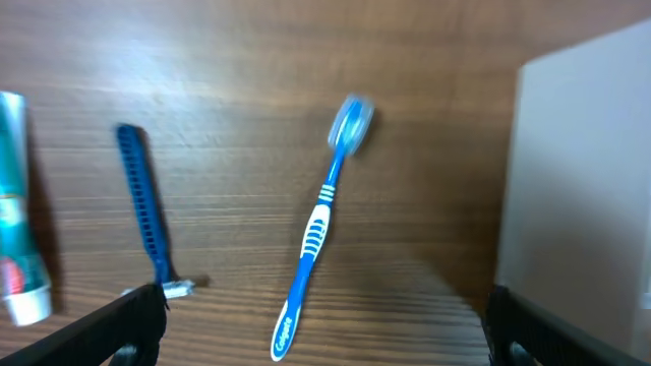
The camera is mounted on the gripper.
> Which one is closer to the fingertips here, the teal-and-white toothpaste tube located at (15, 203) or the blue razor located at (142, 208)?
The blue razor
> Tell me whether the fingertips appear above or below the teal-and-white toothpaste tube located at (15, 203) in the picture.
Below
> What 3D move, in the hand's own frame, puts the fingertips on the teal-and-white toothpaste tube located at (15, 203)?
Left by 186 mm, down by 25 mm, forward by 100 mm
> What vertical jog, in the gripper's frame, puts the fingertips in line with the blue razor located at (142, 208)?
Down by 35 mm
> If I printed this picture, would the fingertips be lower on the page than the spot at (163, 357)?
No
